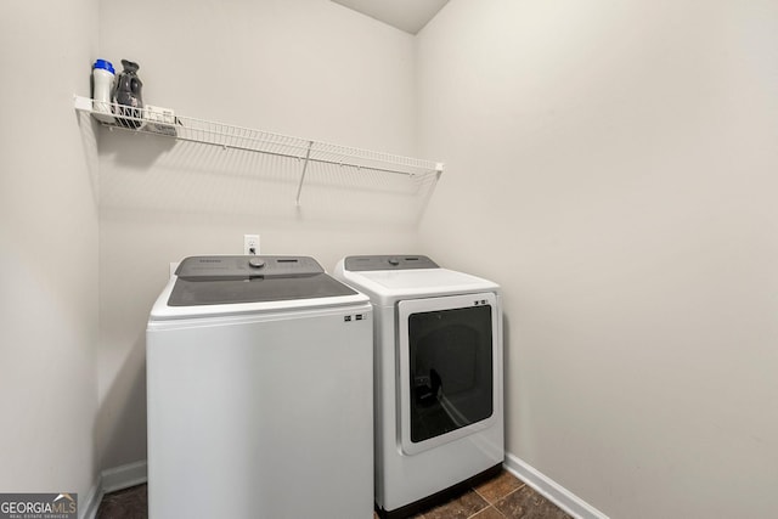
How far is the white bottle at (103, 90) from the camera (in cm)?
120.4
